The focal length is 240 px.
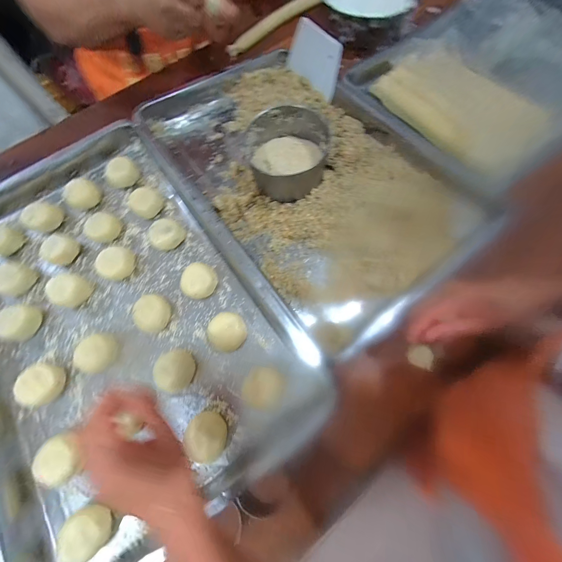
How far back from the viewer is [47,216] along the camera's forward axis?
0.416 meters

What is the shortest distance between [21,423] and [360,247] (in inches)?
21.04

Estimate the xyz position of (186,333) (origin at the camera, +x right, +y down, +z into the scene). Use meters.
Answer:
(-0.140, 0.077, 0.354)

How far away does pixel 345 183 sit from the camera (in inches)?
16.07

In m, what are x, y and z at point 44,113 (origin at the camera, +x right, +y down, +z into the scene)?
(-1.256, -0.892, 1.280)

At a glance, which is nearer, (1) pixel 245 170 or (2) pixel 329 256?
(2) pixel 329 256

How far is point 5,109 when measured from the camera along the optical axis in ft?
3.955

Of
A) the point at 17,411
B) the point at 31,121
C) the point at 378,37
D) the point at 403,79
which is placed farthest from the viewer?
the point at 31,121

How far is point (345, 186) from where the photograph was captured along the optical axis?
404 millimetres

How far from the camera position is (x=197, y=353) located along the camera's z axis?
1.132 ft

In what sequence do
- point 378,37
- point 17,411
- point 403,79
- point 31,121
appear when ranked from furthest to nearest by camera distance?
point 31,121
point 378,37
point 403,79
point 17,411

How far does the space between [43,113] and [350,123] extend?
1.715 metres

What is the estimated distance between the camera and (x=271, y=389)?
0.305m

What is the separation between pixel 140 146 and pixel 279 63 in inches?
14.70

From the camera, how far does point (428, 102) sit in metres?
0.494

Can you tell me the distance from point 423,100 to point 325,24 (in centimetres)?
33.8

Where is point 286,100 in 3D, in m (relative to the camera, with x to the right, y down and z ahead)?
(0.012, -0.390, 0.520)

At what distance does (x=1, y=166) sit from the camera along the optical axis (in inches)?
20.38

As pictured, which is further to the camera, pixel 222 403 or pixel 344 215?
pixel 344 215

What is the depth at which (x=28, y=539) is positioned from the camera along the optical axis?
0.870 feet

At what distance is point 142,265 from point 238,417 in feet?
0.917

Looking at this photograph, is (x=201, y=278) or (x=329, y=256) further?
(x=329, y=256)

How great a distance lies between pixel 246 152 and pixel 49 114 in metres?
1.591
